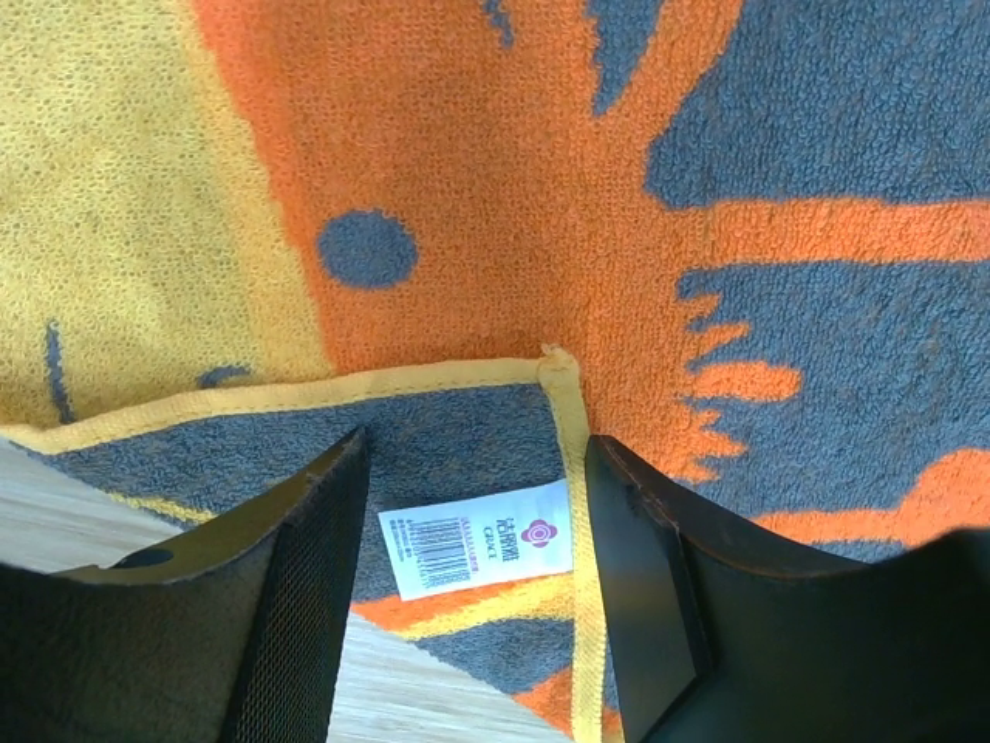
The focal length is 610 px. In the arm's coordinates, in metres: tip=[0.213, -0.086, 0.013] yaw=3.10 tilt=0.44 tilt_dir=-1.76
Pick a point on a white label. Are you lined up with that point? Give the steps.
White label: at (500, 537)
Going straight down, the gripper lands at: (482, 446)
Gap right in the image ~ 0.004 m
Gap up in the image ~ -0.029 m
Image right, in the arm's axes = (cos(yaw), sin(yaw)) = (cos(3.10), sin(3.10)) = (-0.999, 0.042)
Image up, in the arm's axes = (-sin(yaw), cos(yaw)) = (-0.042, -0.999)
Move = gap right * image right + gap up * image up = 0.004 * (-0.999, 0.042) + (-0.029) * (-0.042, -0.999) = (-0.003, 0.029) m
Target = tip + move = (0.213, -0.086) + (-0.003, 0.029) = (0.210, -0.057) m
Length of the move = sqrt((-0.003)**2 + 0.029**2) = 0.029 m
Lined up (within 0.02 m)? 0.029 >= 0.02, so no
